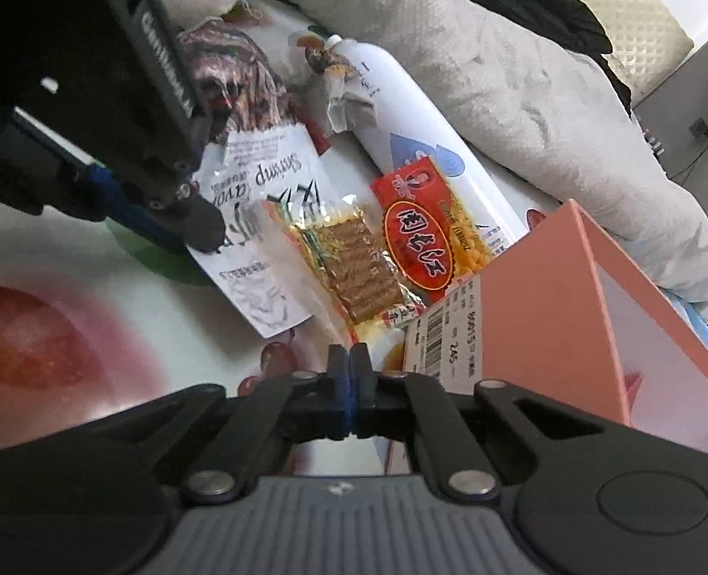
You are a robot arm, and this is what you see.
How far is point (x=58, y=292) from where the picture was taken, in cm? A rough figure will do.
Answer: I'd say 14 cm.
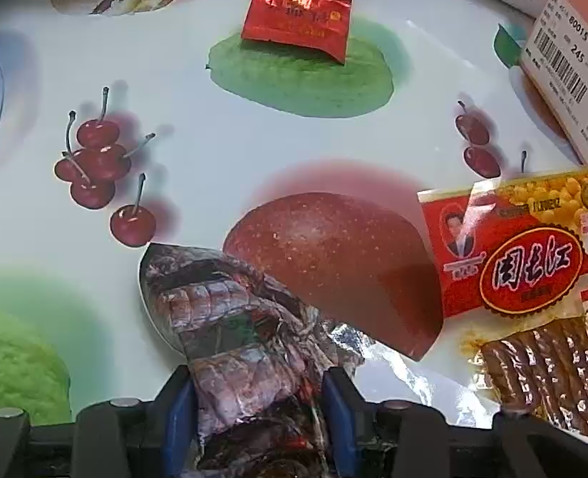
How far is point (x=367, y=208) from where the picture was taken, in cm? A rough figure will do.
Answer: I'd say 21 cm.
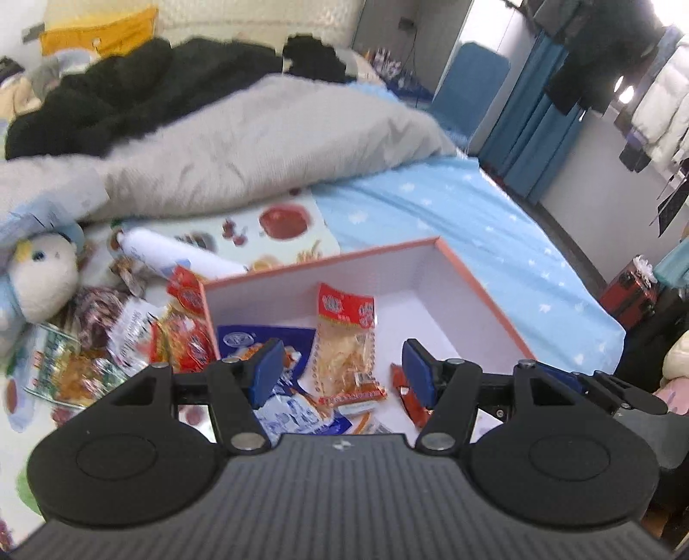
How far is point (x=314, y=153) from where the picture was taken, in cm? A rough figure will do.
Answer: I'd say 57 cm.
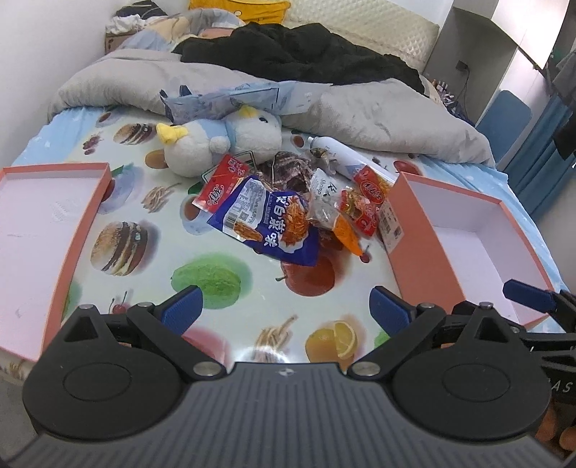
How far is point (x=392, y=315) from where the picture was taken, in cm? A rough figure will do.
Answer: I'd say 11 cm.
